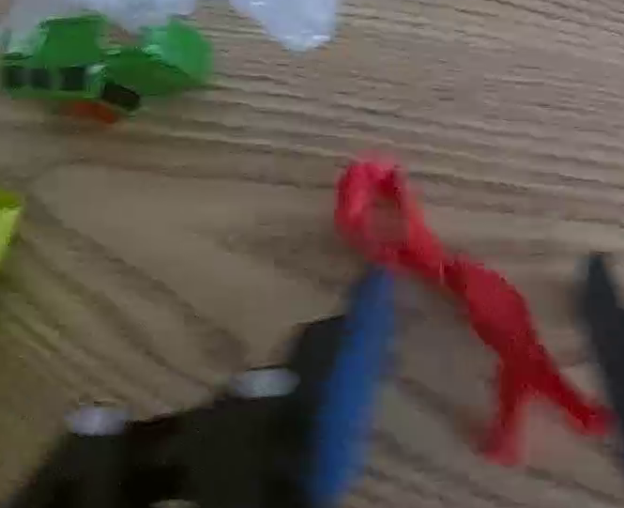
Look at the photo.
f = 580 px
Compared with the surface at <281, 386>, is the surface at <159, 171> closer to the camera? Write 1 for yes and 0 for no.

0

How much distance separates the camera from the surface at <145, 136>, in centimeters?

17.8 cm

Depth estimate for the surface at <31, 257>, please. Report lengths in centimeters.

17.2 cm

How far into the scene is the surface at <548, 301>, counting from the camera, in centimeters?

12.3 cm

